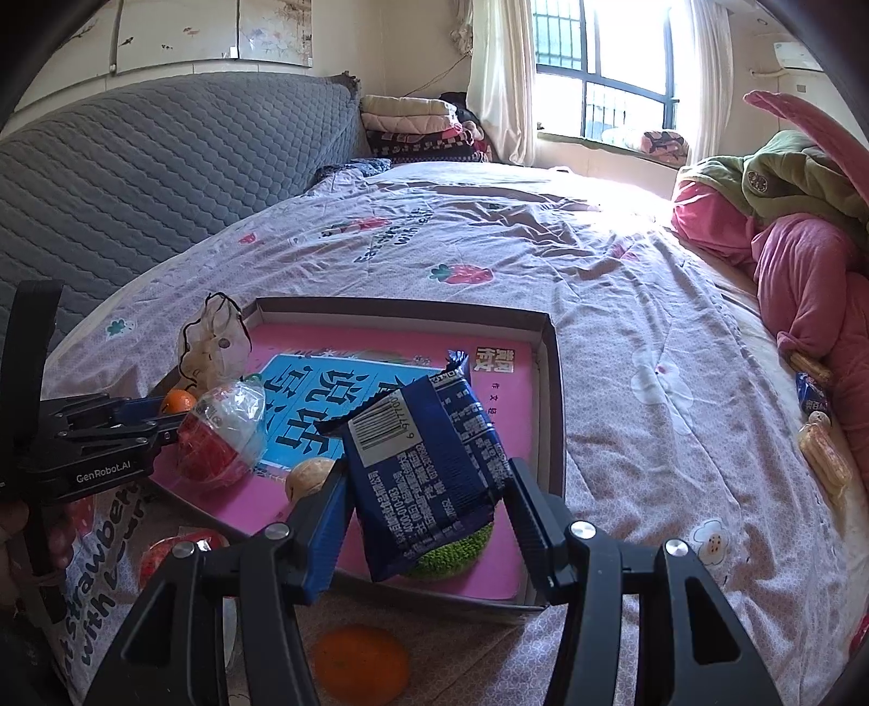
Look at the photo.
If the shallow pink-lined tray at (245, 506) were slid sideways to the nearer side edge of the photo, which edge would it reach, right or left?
left
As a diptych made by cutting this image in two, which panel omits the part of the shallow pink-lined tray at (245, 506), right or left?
right
